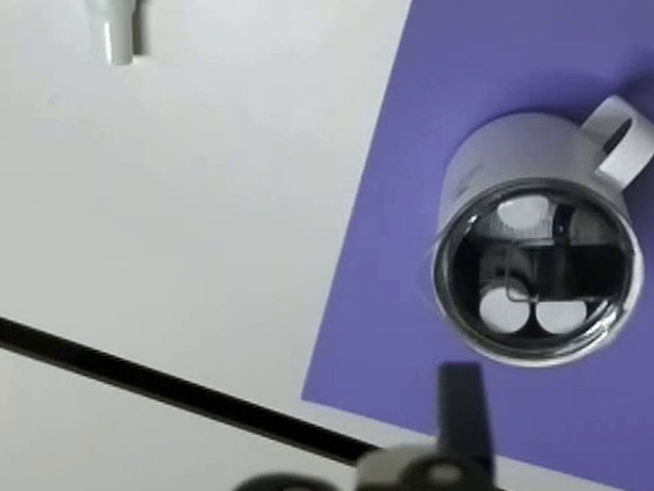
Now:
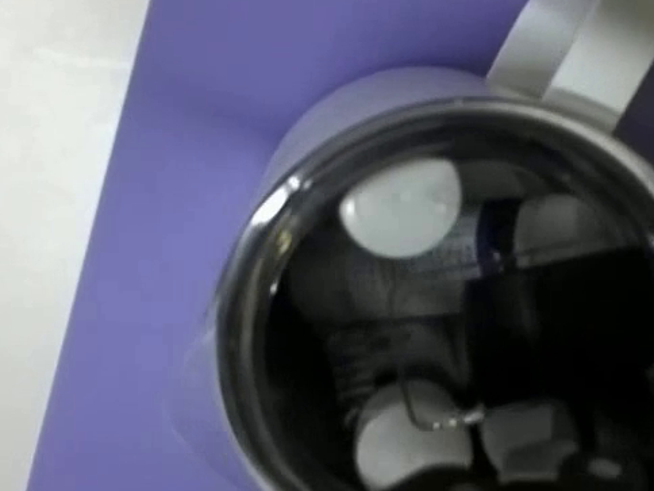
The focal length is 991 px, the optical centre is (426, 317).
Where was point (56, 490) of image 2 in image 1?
[333, 331]
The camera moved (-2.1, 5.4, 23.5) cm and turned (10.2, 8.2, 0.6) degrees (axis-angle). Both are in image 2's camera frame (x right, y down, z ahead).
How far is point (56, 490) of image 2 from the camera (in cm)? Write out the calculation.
Match in image 1: (333, 331)
Lens distortion: small
With the camera's turn undone = (333, 331) rotated by (-10.2, -8.2, -0.6) degrees = (184, 514)
Disparity in x = 184 − 56 = 128 px
Pixels from centre = 184 − 426 = -242 px
Depth = (focal length × move right − pixels from centre × move ahead) ÷ disparity = (991 × (-2.1) − (-242) × 23.5) ÷ 128 = (-2081.1 − (-5687)) ÷ 128 = 3605.9 ÷ 128 = 28.2 cm
